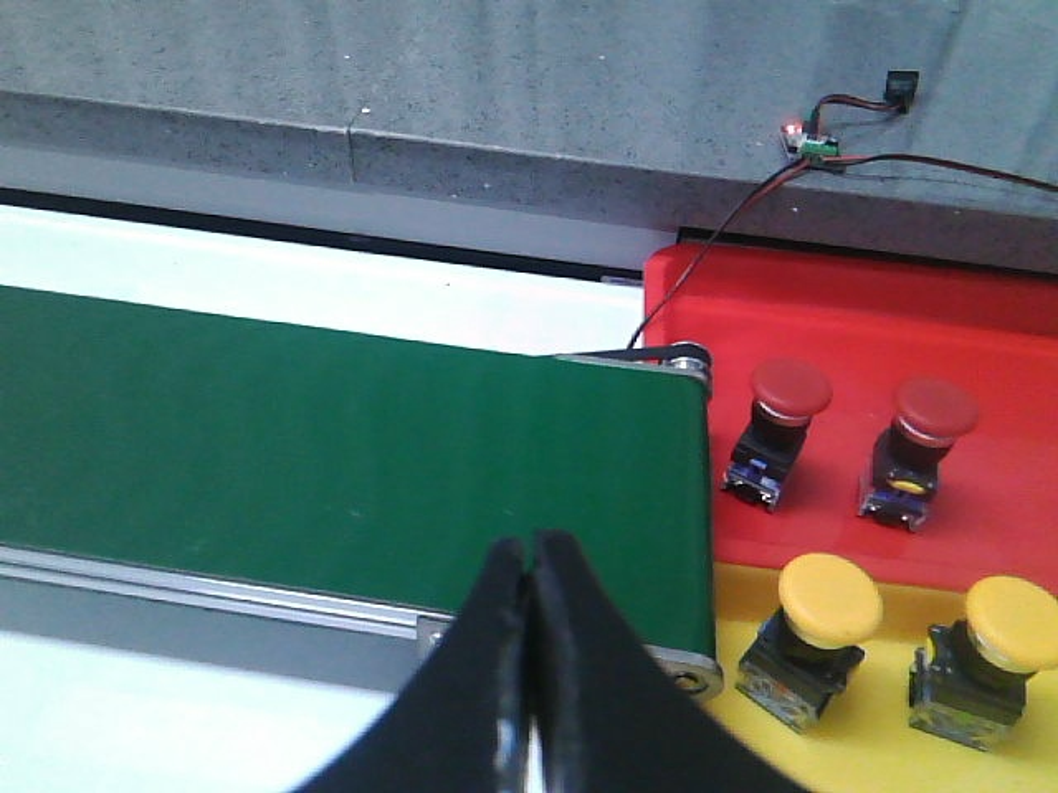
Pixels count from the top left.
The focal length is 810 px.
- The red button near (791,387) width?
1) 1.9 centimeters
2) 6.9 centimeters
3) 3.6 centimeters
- 3
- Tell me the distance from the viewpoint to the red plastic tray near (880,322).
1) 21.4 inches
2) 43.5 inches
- 1
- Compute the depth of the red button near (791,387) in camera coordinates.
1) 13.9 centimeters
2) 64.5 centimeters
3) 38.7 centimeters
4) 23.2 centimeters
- 3
